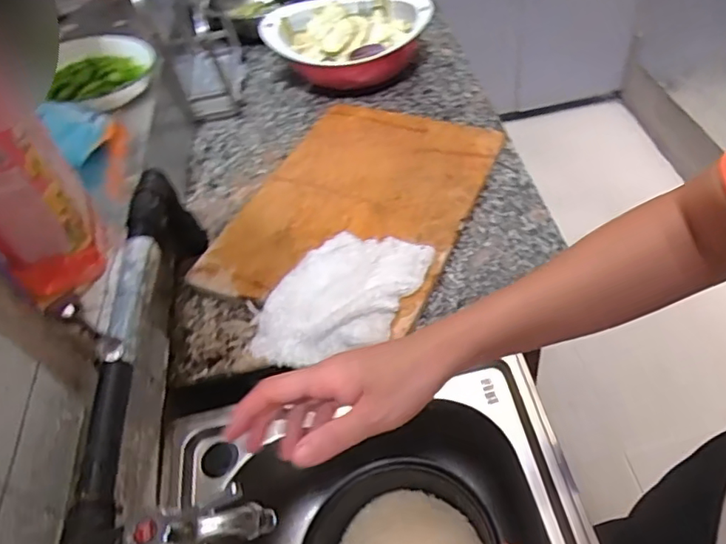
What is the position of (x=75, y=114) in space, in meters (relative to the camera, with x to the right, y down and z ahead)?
(-0.348, -0.195, 0.707)

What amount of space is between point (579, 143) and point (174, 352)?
1598 millimetres

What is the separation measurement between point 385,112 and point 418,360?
614mm

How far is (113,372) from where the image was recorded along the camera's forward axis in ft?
1.618

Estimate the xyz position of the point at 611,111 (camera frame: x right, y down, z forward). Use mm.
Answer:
(916, -592, 1863)

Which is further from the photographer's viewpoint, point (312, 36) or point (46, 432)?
point (312, 36)

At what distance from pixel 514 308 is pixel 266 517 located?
0.234 m

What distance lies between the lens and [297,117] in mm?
917

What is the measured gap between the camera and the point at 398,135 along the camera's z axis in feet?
2.647

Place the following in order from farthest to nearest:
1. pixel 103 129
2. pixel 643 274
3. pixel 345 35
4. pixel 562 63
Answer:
pixel 562 63
pixel 345 35
pixel 103 129
pixel 643 274

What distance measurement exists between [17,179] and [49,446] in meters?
0.213

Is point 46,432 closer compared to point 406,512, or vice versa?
point 46,432

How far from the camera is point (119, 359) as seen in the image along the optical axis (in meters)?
0.501

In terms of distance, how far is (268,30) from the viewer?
89.7 cm

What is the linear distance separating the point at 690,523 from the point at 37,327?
2.185 feet

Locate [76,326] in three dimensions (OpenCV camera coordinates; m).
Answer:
(-0.255, 0.048, 0.532)

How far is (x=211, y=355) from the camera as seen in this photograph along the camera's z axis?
25.37 inches

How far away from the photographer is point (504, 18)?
63.13 inches

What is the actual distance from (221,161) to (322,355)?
404 millimetres

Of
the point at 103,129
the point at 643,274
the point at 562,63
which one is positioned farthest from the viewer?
the point at 562,63

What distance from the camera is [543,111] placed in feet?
6.358

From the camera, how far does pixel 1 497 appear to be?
0.376 meters

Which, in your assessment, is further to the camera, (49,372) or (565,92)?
(565,92)
